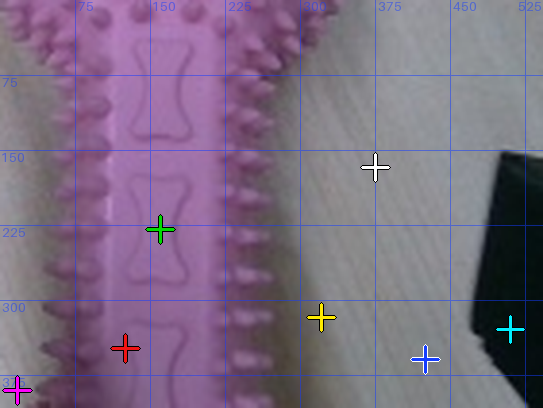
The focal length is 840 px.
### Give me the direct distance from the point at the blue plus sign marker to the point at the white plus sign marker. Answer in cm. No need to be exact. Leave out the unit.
3

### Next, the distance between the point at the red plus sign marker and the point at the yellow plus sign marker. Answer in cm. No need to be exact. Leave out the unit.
4

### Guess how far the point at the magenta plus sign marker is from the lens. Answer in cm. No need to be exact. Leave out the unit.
14

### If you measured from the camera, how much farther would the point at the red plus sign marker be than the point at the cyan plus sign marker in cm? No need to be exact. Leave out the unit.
2

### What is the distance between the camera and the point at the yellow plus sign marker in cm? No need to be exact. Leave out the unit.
15

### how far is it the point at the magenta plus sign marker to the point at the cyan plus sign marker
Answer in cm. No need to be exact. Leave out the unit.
8

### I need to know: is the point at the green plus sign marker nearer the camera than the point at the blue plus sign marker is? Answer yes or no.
yes

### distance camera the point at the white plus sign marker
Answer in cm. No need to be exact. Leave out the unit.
15

